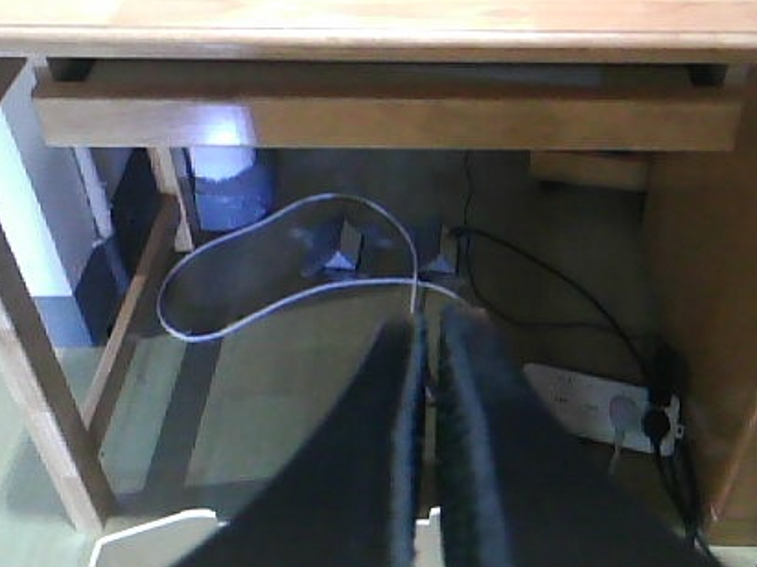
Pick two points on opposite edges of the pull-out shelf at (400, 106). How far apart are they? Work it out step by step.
True span ≈ 52.0 cm
Edges: (34, 104), (739, 109)
Span in pixels = sqrt((739 - 34)^2 + (109 - 104)^2) = 705 px
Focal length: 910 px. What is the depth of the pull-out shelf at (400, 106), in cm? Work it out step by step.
Depth = focal length * true span / span in pixels = 910 * 52.0 / 705 = 67.1 cm
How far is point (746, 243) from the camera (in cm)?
96.2
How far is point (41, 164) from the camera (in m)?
1.15
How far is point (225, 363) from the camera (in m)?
1.32
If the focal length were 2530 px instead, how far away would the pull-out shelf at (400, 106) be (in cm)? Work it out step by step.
Depth = focal length * true span / span in pixels = 2530 * 52.0 / 705 = 186.6 cm
